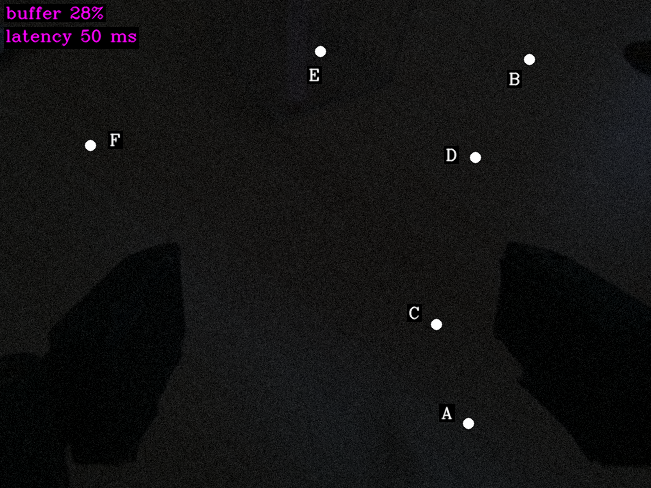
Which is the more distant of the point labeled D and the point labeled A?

That would be the point labeled D.

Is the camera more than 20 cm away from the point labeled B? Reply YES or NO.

YES.

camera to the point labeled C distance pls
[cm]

It's 17.4 cm away.

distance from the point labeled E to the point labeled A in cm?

Approximately 17.4 cm.

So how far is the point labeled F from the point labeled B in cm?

About 26.4 cm apart.

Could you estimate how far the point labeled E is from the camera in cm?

21.4 cm or so.

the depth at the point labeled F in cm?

Its depth is about 21.6 cm.

